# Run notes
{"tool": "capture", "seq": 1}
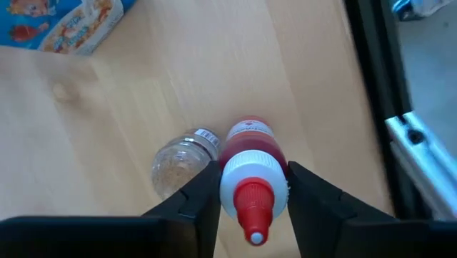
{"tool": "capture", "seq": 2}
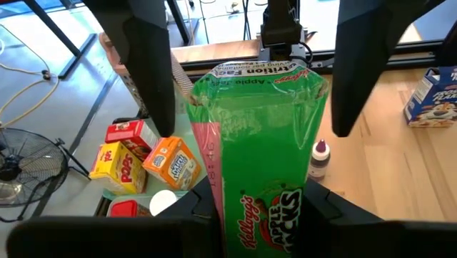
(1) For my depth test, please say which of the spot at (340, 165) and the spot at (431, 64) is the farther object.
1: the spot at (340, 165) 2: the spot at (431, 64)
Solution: 2
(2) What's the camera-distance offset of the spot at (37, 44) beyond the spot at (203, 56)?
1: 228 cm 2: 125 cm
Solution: 1
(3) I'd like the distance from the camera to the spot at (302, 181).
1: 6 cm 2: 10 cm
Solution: 1
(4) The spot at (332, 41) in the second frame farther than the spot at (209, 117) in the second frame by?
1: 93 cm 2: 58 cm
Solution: 2
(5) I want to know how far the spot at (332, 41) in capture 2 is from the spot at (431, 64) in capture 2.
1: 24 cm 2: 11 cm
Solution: 1
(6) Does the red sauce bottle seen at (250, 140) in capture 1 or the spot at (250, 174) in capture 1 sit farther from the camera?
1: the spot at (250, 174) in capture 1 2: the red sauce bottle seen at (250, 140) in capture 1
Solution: 2
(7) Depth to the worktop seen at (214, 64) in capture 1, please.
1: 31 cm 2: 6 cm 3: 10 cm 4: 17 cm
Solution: 4
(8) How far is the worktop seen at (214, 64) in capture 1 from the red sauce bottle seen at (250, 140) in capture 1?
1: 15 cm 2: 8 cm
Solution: 2
